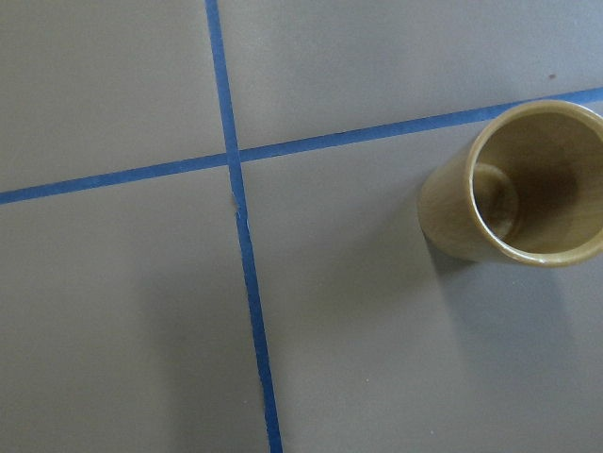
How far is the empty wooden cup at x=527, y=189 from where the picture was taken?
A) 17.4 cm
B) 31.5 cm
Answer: B
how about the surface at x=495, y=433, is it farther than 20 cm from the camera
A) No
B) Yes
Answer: B
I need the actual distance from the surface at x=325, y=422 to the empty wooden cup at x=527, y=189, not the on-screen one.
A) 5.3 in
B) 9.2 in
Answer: B
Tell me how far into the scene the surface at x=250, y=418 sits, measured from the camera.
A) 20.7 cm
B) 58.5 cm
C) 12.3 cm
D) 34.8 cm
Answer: D
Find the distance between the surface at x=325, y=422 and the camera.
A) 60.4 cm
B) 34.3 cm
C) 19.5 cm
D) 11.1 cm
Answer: B
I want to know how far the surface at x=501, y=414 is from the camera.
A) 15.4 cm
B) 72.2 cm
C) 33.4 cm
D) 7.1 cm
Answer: C
